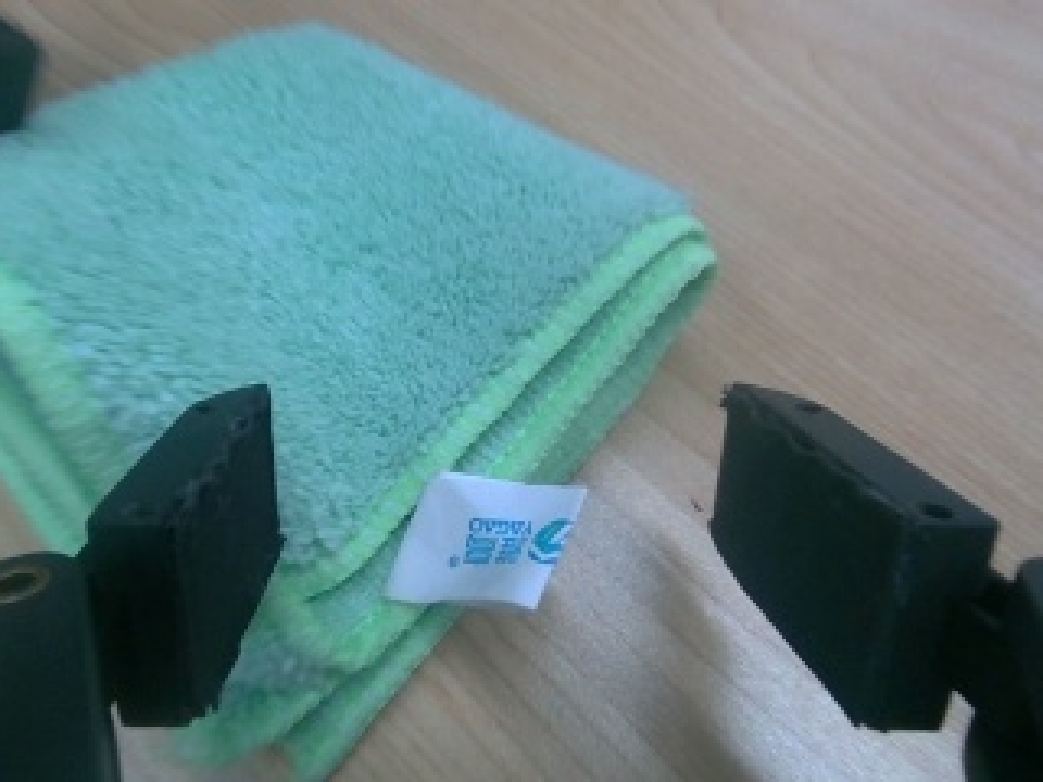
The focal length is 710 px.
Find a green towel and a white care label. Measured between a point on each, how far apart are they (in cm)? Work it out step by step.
Green towel: pixel (275, 219), depth ≈ 13.7 cm
White care label: pixel (490, 526), depth ≈ 10.9 cm
Difference across the image ≈ 6.7 cm
Depth difference = 13.7 - 10.9 = 2.8 cm
Distance = √(difference across the image² + depth difference²) = √(6.7² + 2.8²) = 7.3 cm
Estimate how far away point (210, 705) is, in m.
0.07
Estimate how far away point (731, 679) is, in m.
0.12
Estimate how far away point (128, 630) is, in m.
0.07
